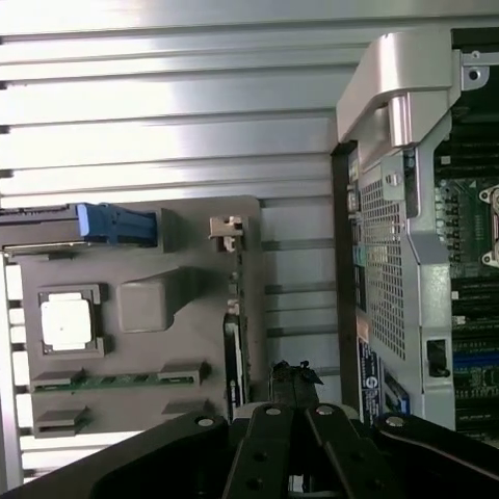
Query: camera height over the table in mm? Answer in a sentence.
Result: It's 369 mm up.
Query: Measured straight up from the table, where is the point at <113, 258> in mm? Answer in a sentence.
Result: Its height is 0 mm.
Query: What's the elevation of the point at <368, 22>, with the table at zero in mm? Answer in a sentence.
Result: Its height is 0 mm.
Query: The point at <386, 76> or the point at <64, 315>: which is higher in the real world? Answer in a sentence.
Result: The point at <386, 76> is higher.
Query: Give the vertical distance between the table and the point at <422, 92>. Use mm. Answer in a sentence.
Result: It's 159 mm up.
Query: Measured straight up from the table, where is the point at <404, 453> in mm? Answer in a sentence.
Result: Its height is 274 mm.
